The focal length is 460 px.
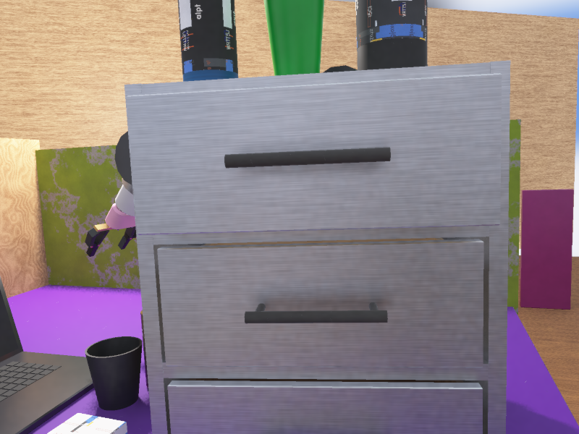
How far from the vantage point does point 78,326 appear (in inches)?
42.66

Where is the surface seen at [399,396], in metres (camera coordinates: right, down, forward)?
(0.107, 0.175, 0.444)

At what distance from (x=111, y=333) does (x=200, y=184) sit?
0.76 metres

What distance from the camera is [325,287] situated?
0.44 metres

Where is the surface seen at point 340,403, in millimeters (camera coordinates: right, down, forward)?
(51, 184, 451)

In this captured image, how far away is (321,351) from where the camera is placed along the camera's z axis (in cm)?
44.7

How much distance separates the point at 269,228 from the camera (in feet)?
1.30

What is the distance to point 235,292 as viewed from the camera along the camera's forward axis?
0.45 m

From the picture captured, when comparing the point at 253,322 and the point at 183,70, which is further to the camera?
the point at 183,70

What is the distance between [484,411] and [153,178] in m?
0.40

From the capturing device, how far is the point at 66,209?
1.45 meters

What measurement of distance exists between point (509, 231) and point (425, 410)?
759 millimetres

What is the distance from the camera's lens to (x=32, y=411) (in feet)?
2.22

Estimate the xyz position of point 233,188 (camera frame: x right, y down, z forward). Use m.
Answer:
(-0.049, -0.025, 0.394)

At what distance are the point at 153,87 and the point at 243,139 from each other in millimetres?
125

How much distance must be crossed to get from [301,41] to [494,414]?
41.4cm

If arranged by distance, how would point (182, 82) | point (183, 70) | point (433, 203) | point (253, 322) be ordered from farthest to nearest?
point (183, 70), point (182, 82), point (253, 322), point (433, 203)

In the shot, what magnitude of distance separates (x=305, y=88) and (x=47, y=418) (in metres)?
0.62

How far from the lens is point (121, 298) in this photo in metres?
1.31

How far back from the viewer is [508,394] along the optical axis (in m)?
0.69

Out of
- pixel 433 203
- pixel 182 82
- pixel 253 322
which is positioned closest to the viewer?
pixel 433 203

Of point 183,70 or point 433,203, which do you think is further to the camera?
point 183,70

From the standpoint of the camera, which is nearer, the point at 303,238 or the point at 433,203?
the point at 433,203
